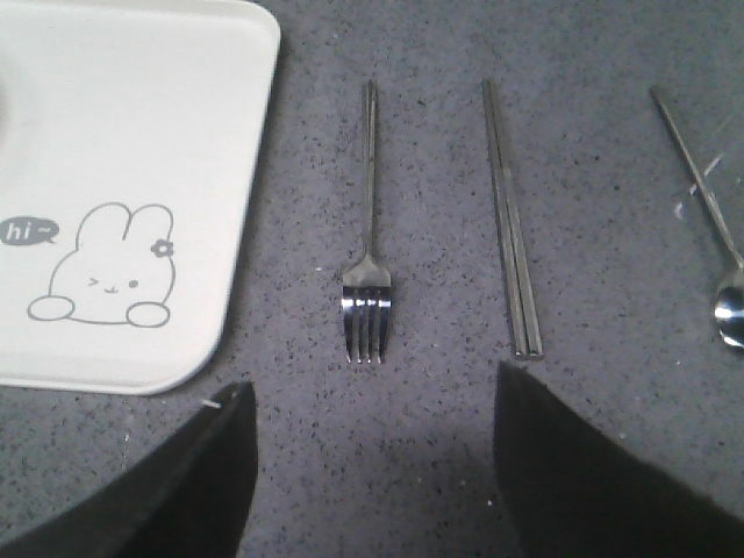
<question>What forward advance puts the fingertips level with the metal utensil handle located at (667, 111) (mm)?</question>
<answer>271</answer>
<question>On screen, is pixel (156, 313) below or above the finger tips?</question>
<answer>above</answer>
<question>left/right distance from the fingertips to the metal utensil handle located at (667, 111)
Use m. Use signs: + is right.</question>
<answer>+0.180</answer>
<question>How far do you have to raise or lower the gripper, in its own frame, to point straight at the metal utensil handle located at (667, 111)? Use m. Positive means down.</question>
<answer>-0.035</answer>
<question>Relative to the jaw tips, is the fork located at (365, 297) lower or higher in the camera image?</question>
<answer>higher</answer>
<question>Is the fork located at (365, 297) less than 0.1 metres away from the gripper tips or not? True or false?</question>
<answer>false</answer>
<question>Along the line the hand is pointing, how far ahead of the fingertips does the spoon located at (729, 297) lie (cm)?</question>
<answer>16.9</answer>
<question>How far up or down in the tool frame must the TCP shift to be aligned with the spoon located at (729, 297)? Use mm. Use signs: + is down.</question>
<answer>+46</answer>
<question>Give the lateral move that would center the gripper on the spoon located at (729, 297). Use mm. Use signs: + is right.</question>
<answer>+177</answer>
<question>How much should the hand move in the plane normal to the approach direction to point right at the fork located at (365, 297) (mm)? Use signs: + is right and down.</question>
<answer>(-6, +43)</answer>
